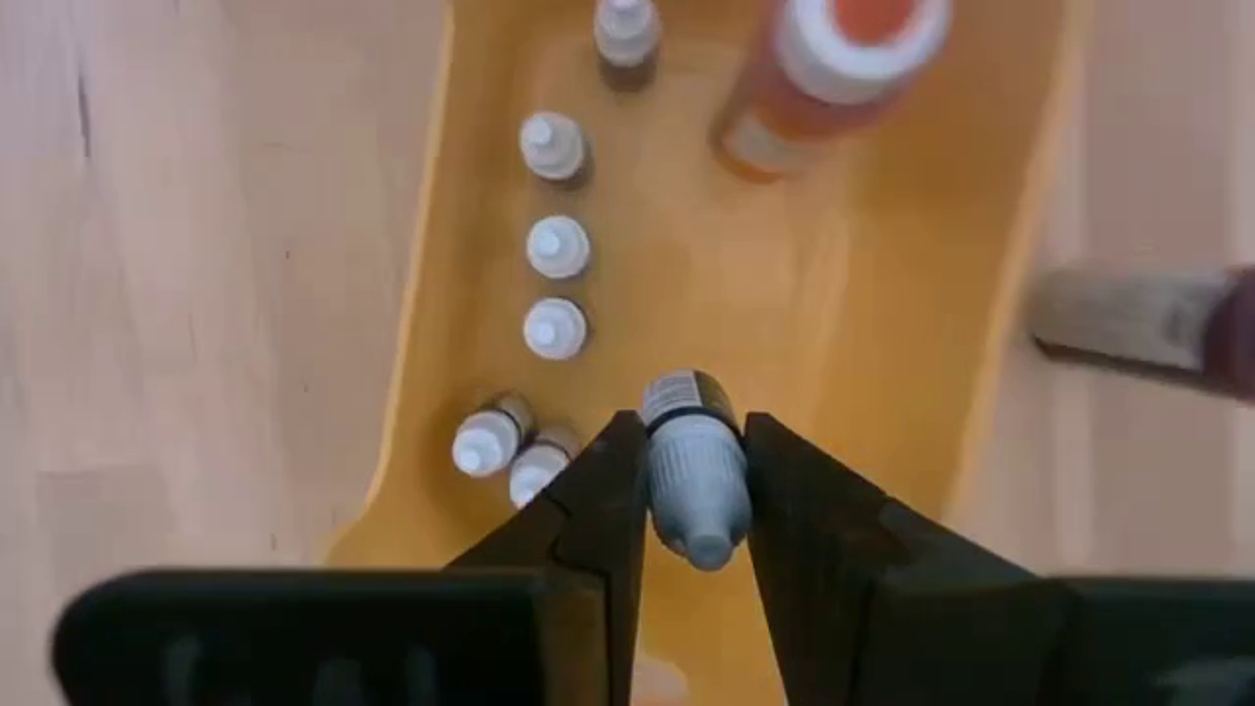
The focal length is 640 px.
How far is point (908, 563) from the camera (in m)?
0.061
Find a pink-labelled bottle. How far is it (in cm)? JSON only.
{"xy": [838, 51], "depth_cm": 11.3}
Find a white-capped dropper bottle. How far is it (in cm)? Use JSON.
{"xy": [695, 457], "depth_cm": 9.3}
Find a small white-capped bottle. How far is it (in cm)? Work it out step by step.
Location: (495, 432)
Endpoints: (471, 414), (513, 456)
Apparent size = sqrt((513 - 471)^2 + (456 - 414)^2) = 59 px
Actual size ≈ 1.8 cm
Distance = focal length * actual size / apparent size = 640 * 1.8 / 59 = 19.5 cm
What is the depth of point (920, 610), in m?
0.052
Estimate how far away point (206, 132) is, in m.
0.213
